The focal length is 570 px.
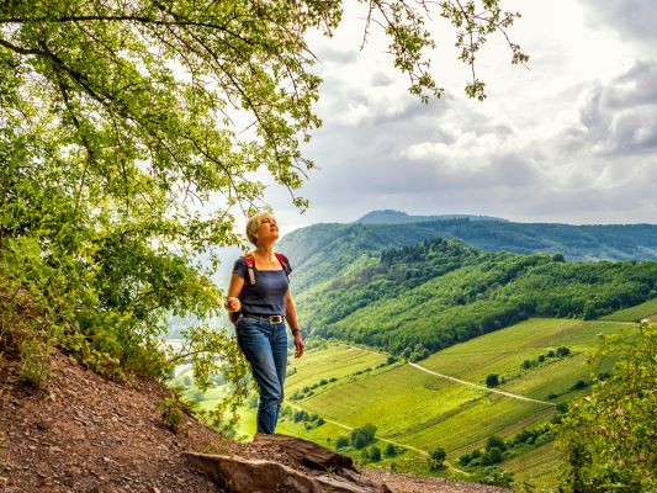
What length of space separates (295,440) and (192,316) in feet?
12.6

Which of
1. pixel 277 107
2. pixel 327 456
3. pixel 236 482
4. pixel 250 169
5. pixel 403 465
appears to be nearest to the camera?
pixel 236 482

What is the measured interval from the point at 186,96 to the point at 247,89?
1319 mm

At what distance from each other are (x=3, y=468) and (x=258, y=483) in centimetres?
205

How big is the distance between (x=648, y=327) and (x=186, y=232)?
775cm

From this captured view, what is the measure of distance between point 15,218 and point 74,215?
0.95m

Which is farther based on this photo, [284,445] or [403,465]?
[403,465]

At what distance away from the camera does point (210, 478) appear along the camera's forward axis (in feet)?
16.9

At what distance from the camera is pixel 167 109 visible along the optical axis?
8526 mm

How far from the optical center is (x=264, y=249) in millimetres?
6632

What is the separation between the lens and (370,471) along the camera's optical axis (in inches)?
463

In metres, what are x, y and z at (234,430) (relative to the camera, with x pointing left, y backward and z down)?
(1.19, -7.27, 2.34)

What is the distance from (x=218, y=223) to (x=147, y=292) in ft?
5.45

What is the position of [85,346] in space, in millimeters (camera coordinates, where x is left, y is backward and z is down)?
(2330, -5480, 963)

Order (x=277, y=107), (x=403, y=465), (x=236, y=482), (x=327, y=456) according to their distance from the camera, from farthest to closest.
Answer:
(x=403, y=465), (x=277, y=107), (x=327, y=456), (x=236, y=482)

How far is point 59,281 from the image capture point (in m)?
5.35

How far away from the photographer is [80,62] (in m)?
7.94

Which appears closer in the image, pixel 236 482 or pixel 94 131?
pixel 236 482

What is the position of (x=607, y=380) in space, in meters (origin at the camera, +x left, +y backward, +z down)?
(-5.10, -10.59, 2.45)

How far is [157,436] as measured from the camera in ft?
19.4

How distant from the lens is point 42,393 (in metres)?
5.45

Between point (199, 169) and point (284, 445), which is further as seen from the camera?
point (199, 169)

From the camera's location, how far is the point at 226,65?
808 cm
